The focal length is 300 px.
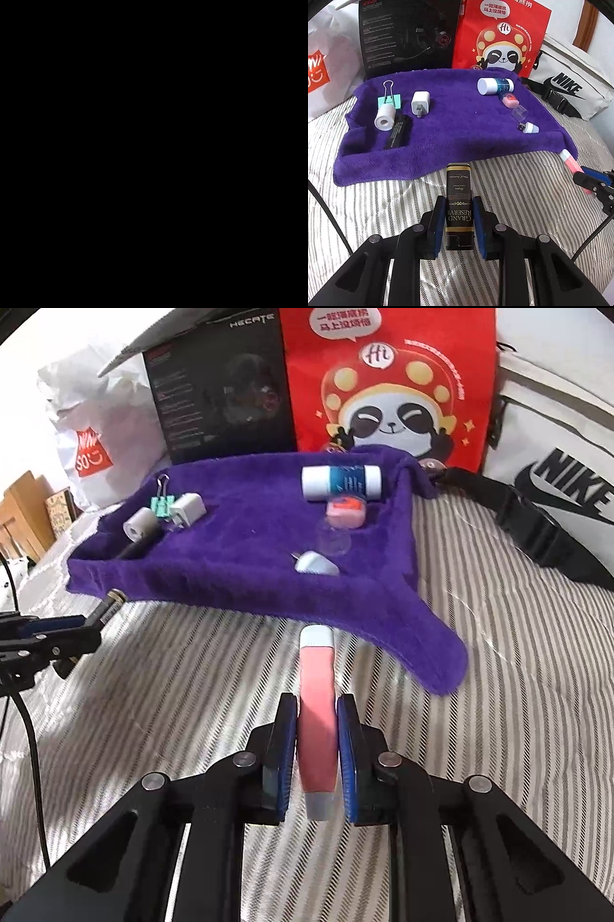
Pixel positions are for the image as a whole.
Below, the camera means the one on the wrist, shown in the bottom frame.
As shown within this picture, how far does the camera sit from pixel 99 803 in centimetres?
12.3

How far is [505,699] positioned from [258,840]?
6.21 inches

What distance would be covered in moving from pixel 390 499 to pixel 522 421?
18.5 centimetres

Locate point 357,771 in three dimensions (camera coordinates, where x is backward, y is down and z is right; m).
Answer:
(-0.072, 0.043, 0.014)

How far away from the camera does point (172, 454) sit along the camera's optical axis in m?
0.381

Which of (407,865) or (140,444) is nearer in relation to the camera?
(407,865)

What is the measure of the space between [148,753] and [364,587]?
0.531 feet

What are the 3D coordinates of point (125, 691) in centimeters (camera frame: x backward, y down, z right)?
(-17.7, 5.3, -13.0)

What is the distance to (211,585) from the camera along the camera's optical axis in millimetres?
194

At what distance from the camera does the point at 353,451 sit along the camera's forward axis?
302 mm

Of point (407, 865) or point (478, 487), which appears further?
point (478, 487)

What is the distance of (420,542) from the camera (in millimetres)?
239

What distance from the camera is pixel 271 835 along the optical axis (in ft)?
0.374

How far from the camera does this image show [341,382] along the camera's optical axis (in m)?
0.250

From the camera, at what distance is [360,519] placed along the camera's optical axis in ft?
0.792

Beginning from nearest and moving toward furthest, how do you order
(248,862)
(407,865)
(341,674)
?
(407,865) → (248,862) → (341,674)

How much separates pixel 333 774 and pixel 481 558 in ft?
0.707

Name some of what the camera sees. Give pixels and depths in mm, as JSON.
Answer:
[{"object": "white cap", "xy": [317, 636], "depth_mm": 139}]
